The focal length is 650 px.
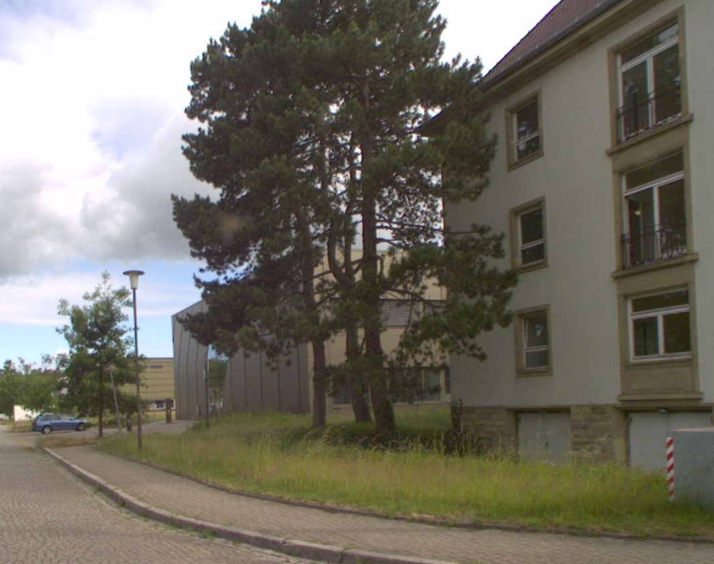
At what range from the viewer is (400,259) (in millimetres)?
18855

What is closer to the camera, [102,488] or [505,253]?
[102,488]

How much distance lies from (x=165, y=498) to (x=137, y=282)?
32.9 feet

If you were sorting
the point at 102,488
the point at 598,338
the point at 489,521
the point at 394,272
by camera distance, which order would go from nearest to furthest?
the point at 489,521, the point at 102,488, the point at 394,272, the point at 598,338

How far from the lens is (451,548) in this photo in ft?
22.3

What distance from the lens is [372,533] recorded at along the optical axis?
7291mm

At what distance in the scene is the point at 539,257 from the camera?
26383 mm

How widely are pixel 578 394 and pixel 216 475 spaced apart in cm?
1352

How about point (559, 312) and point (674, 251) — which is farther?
point (559, 312)

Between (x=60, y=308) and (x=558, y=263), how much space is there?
2075 cm

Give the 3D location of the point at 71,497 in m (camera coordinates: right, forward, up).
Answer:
(-5.19, 10.61, -3.80)

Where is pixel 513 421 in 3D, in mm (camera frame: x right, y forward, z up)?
(5322, 24173, -4945)

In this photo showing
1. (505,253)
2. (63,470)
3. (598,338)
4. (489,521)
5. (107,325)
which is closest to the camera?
(489,521)

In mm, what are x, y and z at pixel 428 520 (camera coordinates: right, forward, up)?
(848, 8004, -2902)

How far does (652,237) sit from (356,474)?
15545mm

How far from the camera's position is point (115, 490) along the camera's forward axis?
1101 cm

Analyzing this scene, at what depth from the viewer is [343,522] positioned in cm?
799

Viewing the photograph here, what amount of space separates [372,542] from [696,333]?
14.5 meters

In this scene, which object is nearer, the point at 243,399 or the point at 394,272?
the point at 394,272

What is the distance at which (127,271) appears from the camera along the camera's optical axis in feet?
60.5

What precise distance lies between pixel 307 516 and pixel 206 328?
14.6 metres

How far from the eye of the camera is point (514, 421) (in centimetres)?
2390

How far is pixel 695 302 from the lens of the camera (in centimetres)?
1896
